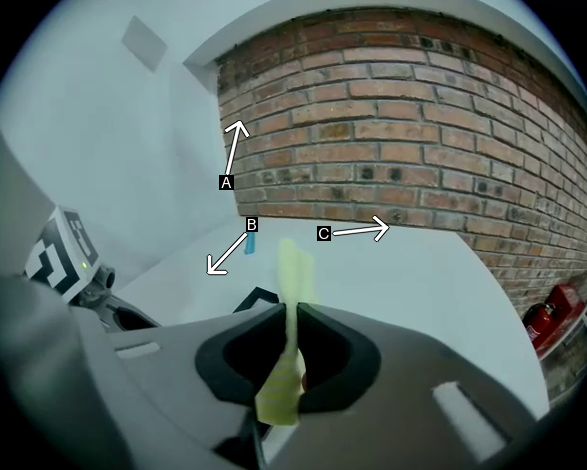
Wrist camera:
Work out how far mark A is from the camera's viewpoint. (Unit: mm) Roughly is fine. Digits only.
419
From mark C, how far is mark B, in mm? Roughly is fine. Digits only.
467
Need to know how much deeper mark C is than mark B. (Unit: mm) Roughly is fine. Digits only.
96
